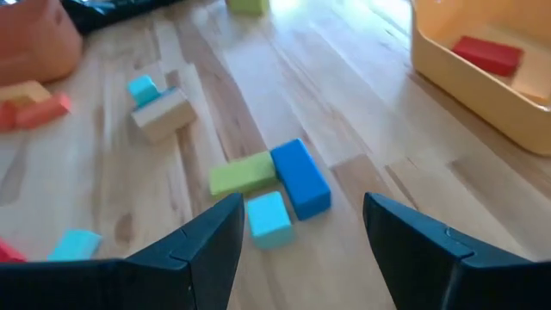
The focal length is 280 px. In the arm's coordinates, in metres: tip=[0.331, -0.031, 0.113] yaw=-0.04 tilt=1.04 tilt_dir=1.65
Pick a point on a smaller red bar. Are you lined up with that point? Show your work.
Smaller red bar: pixel (496, 57)
Where the gripper would land if lowered straight down: (327, 284)
Error right in the picture ≈ 0.190 m
Error up in the picture ≈ 0.203 m
Picture right, in the arm's axes = (cos(yaw), sin(yaw)) = (cos(-0.04), sin(-0.04)) = (0.999, -0.040)
Picture up, in the arm's axes = (-sin(yaw), cos(yaw)) = (0.040, 0.999)
Move = error right * picture right + error up * picture up = 0.190 * (0.999, -0.040) + 0.203 * (0.040, 0.999) = (0.198, 0.195) m
Target = tip + move = (0.331, -0.031) + (0.198, 0.195) = (0.529, 0.164) m
Distance to move = sqrt(0.198^2 + 0.195^2) = 0.278 m
Lined up (within 0.02 m)? 0.278 >= 0.02, so no
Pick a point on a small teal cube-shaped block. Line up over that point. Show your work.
Small teal cube-shaped block: pixel (272, 232)
Where the gripper would land if lowered straight down: (327, 284)
Error right in the picture ≈ -0.036 m
Error up in the picture ≈ 0.031 m
Picture right, in the arm's axes = (cos(yaw), sin(yaw)) = (cos(-0.04), sin(-0.04)) = (0.999, -0.040)
Picture up, in the arm's axes = (-sin(yaw), cos(yaw)) = (0.040, 0.999)
Move = error right * picture right + error up * picture up = -0.036 * (0.999, -0.040) + 0.031 * (0.040, 0.999) = (-0.035, 0.032) m
Target = tip + move = (0.331, -0.031) + (-0.035, 0.032) = (0.296, 0.001) m
Distance to move = sqrt((-0.035)^2 + 0.032^2) = 0.047 m
Already lined up (within 0.02 m)? 0.047 >= 0.02, so no
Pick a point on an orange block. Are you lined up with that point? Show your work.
Orange block: pixel (37, 114)
Where the gripper would land if lowered straight down: (327, 284)
Error right in the picture ≈ -0.357 m
Error up in the picture ≈ 0.213 m
Picture right, in the arm's axes = (cos(yaw), sin(yaw)) = (cos(-0.04), sin(-0.04)) = (0.999, -0.040)
Picture up, in the arm's axes = (-sin(yaw), cos(yaw)) = (0.040, 0.999)
Move = error right * picture right + error up * picture up = -0.357 * (0.999, -0.040) + 0.213 * (0.040, 0.999) = (-0.348, 0.227) m
Target = tip + move = (0.331, -0.031) + (-0.348, 0.227) = (-0.017, 0.196) m
Distance to move = sqrt((-0.348)^2 + 0.227^2) = 0.415 m
Lined up (within 0.02 m)? 0.415 >= 0.02, so no
